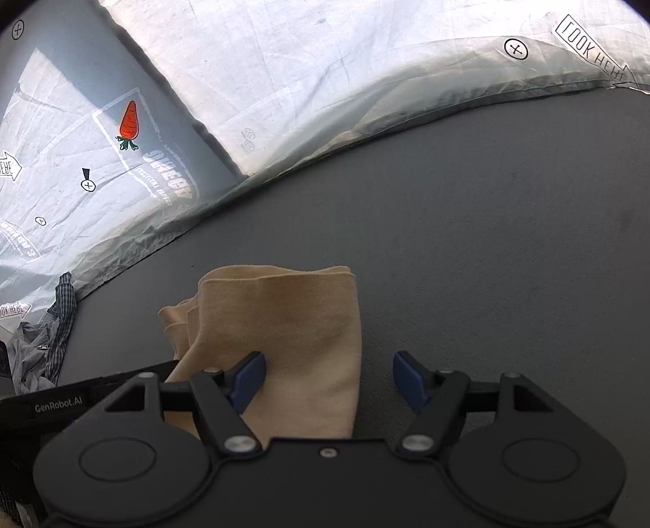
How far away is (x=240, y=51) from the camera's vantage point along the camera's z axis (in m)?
0.211

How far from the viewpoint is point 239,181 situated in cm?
33.5

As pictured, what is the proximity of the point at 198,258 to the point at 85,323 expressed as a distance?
13.66 inches

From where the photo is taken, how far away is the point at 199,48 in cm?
19.9

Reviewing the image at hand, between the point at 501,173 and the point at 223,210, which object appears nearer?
the point at 501,173

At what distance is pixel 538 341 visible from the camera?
13.0 centimetres

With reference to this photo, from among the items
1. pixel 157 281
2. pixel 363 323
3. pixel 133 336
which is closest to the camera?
pixel 363 323

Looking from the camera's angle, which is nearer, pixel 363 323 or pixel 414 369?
pixel 414 369

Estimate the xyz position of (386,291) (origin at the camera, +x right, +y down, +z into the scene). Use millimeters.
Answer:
(34, 6, 190)

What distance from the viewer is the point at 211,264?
11.83 inches

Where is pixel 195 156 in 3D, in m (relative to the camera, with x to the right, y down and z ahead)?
(-0.159, -0.147, 0.307)

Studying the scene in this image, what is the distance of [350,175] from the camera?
27.3cm

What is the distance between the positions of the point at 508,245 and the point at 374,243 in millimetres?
94

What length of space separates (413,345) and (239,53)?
0.284 meters

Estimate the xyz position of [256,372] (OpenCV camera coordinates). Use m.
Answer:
(-0.031, 0.037, 0.118)

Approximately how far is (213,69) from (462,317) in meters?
0.297

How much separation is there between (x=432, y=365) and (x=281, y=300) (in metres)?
0.087

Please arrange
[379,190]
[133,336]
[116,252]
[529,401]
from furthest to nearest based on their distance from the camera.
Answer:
[116,252], [133,336], [379,190], [529,401]

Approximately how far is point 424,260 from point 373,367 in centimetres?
7.6

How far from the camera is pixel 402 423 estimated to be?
14.3cm

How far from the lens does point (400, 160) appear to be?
254 mm

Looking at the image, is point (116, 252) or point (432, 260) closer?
point (432, 260)

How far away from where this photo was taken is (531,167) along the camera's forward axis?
18.5 centimetres
